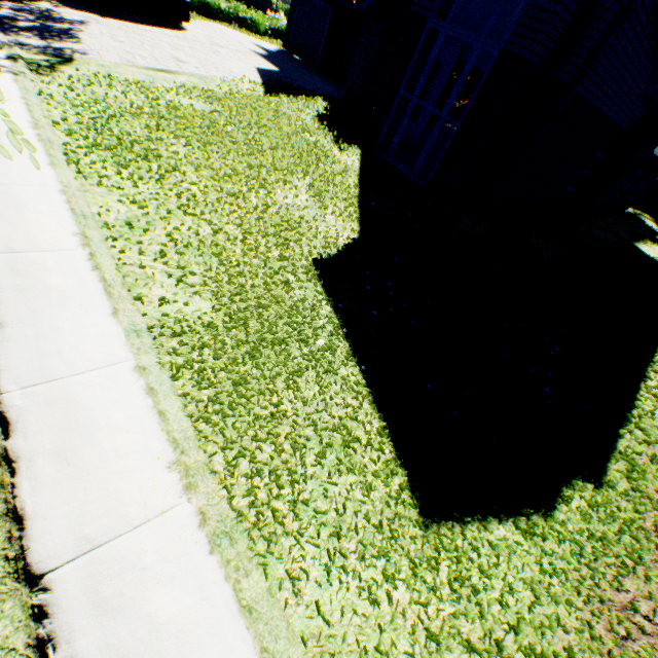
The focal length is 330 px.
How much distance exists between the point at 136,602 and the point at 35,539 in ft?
3.10

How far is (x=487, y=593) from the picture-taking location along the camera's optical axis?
3.53 m

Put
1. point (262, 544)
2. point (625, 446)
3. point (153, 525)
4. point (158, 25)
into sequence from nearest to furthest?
1. point (153, 525)
2. point (262, 544)
3. point (625, 446)
4. point (158, 25)

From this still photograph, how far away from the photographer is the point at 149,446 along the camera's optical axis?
3.33 metres

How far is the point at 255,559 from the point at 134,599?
961mm

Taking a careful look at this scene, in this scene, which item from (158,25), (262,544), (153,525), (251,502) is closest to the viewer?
(153,525)

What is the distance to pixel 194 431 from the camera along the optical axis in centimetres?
366

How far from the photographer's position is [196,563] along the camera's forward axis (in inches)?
111

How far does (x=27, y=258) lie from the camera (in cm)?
440

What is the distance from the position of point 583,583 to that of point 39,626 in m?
5.23

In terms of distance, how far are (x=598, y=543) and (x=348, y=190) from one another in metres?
8.73

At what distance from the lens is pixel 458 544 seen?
3.78 m

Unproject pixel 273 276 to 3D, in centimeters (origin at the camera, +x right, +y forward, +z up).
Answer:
(-99, 592, 95)

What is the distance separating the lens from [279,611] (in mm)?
2848

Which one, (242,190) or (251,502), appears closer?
(251,502)

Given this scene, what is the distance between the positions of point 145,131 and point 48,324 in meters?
6.98

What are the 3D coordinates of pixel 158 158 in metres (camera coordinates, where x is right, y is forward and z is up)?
(-3.95, 7.64, 3.95)

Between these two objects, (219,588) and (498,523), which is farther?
(498,523)

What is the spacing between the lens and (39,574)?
247cm

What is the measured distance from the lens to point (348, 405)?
453cm

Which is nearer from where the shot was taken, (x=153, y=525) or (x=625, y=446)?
(x=153, y=525)

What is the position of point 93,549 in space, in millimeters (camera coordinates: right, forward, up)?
(-1909, 2662, -1784)

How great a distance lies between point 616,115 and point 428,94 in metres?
6.59
